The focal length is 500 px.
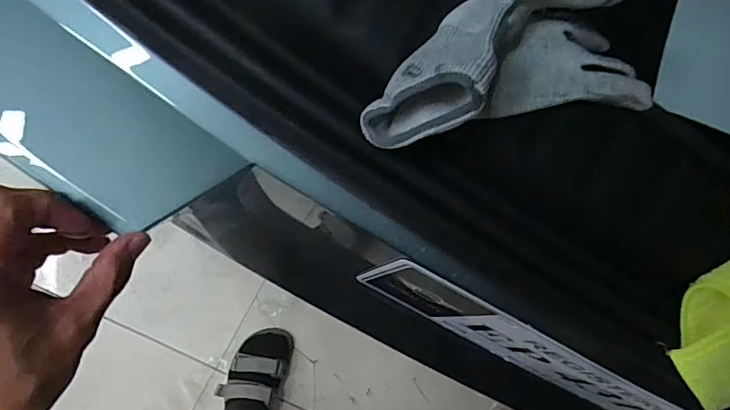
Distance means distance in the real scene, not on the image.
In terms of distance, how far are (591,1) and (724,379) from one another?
21.6cm

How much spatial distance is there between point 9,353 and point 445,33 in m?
0.25

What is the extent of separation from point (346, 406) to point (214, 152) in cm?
90.6

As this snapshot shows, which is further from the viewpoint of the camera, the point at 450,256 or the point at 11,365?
the point at 450,256

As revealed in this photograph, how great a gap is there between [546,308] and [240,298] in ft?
2.65

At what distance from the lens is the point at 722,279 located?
0.28 metres

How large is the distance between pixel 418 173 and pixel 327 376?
0.87 meters

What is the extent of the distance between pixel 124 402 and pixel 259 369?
0.32 metres

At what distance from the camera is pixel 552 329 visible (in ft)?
1.04

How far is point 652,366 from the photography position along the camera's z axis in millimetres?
309

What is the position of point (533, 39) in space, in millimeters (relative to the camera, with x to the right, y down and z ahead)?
(91, -89, 265)

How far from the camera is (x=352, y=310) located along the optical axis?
1.646 feet

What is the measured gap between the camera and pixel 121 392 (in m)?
1.06

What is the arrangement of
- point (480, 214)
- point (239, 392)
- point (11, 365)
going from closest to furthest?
point (11, 365) < point (480, 214) < point (239, 392)

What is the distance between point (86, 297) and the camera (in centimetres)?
25.0

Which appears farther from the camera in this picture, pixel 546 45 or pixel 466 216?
pixel 466 216

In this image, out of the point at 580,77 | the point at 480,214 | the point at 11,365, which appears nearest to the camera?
the point at 11,365

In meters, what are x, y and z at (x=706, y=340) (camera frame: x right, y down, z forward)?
(0.181, 0.072, 0.250)

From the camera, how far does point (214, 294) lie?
100.2cm

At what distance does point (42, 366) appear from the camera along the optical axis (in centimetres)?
23.8

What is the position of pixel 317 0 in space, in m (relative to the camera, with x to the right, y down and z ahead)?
(-0.023, -0.103, 0.256)

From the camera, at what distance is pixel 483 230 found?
294mm
